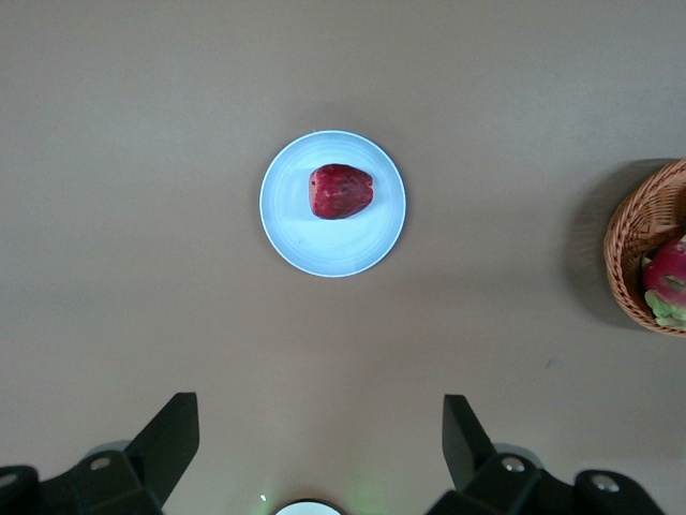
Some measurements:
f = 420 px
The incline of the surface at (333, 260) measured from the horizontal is 22 degrees.
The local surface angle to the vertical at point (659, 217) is 81 degrees.
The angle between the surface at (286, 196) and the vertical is 77 degrees.
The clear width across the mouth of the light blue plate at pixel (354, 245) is 7.3 inches.
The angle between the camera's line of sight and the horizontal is 78 degrees.
